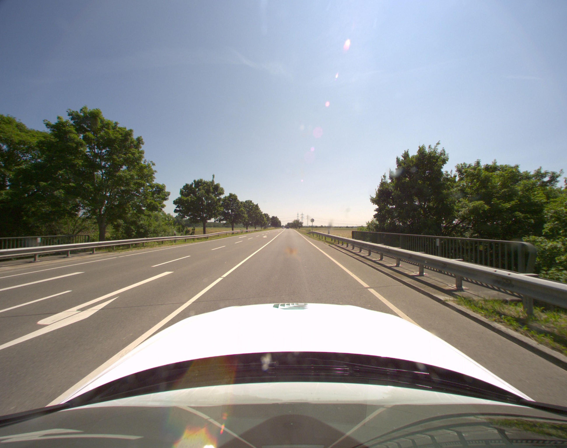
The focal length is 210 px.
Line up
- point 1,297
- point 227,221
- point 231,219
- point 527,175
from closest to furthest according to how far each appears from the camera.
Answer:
point 1,297
point 527,175
point 231,219
point 227,221

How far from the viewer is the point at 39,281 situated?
612 cm

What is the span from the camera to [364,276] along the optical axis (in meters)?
6.02

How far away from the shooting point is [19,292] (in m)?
5.03

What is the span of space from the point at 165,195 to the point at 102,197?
165 inches

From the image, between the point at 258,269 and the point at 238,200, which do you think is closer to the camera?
the point at 258,269

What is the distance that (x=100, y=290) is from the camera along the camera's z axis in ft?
16.8

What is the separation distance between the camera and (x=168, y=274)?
662cm

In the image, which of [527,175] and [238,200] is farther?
[238,200]

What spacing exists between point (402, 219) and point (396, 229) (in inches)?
59.4

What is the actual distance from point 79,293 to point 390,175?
22.6 m

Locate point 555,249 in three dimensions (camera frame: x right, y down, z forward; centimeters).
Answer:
(1046, 105, 828)

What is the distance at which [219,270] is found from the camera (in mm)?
7221

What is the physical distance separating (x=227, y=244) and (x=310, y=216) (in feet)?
57.6

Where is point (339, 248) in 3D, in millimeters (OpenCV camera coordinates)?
(3179, 1550, 13033)

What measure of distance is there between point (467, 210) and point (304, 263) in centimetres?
1249

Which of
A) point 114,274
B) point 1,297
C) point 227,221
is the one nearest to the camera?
point 1,297

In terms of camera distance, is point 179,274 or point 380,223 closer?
point 179,274

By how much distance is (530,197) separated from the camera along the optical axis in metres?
12.7

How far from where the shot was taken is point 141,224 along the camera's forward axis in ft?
61.4

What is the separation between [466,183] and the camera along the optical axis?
1683 centimetres

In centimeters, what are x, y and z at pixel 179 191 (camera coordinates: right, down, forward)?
(-1589, -450, 3109)

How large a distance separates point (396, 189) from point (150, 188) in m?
19.8
